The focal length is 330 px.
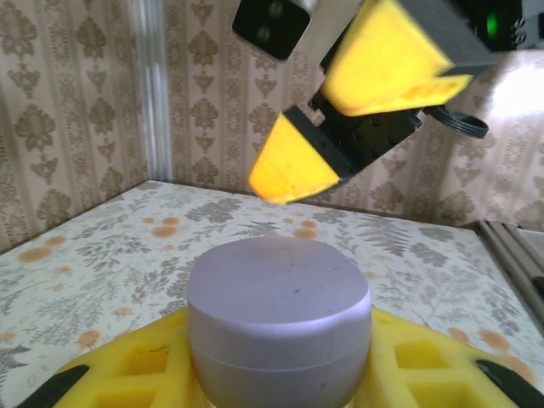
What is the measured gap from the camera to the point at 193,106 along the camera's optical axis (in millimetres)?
751

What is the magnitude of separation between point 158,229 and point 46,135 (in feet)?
0.757

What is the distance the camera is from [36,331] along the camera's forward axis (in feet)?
1.121

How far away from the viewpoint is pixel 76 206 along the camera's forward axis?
60.5cm

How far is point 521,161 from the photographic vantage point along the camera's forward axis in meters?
0.617

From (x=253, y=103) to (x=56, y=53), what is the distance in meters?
0.358

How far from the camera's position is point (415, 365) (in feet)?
0.225

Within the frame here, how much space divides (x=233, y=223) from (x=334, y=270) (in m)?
0.538

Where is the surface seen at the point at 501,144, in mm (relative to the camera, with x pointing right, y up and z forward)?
(425, 113, 615)

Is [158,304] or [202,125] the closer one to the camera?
[158,304]

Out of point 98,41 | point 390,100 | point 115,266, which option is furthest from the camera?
point 98,41

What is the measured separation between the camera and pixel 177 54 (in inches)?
28.22

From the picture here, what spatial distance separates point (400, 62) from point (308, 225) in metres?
0.505

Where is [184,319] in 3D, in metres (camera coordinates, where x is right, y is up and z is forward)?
(-0.022, -0.027, 0.079)

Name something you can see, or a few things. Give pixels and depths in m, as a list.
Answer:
- case (279, 289): 0.064 m

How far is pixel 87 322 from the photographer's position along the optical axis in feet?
1.172

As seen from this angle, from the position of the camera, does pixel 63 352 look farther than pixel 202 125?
No

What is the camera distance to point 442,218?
0.694m
